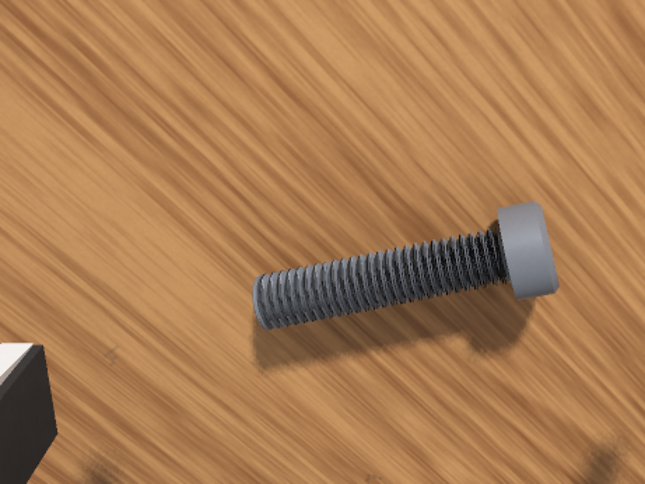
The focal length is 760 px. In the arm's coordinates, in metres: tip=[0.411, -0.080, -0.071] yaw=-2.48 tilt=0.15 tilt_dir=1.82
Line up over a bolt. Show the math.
Bolt: at (414, 273)
Where the gripper would land: (401, 292)
Error right in the picture ≈ 0.002 m
Error up in the picture ≈ 0.004 m
Picture right, in the arm's axes = (cos(yaw), sin(yaw)) = (cos(-2.48), sin(-2.48)) = (-0.789, -0.614)
Picture up, in the arm's axes = (-sin(yaw), cos(yaw)) = (0.614, -0.789)
Move = error right * picture right + error up * picture up = 0.002 * (-0.789, -0.614) + 0.004 * (0.614, -0.789) = (0.001, -0.004) m
New position = tip + move = (0.411, -0.080) + (0.001, -0.004) = (0.412, -0.084) m
Distance to move = sqrt(0.001^2 + (-0.004)^2) = 0.004 m
Lined up before moving (within 0.02 m)? 0.004 < 0.02, so yes
